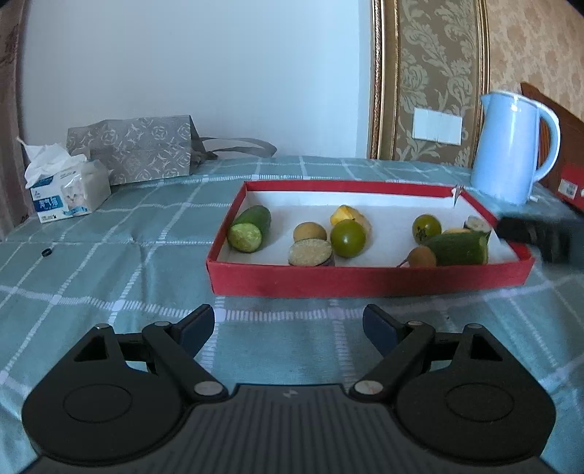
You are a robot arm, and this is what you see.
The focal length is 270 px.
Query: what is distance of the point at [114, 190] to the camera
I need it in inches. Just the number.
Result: 17.9
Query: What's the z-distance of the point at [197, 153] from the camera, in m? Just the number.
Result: 0.524
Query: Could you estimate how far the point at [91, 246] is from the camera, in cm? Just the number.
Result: 27.7
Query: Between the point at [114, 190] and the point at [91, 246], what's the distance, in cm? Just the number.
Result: 23.0
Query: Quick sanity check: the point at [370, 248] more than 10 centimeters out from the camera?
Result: Yes
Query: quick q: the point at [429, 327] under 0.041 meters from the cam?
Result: No
